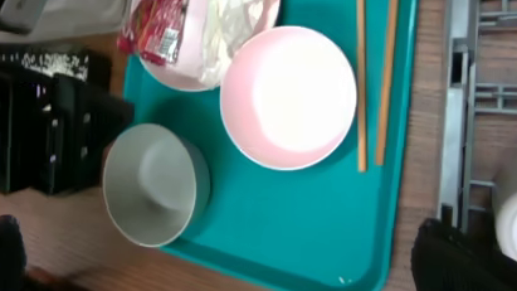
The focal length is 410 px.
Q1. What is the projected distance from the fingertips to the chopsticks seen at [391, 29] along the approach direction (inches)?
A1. Roughly 10.2 inches ahead of the tips.

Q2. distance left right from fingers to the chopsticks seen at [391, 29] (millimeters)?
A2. About 145 millimeters right.

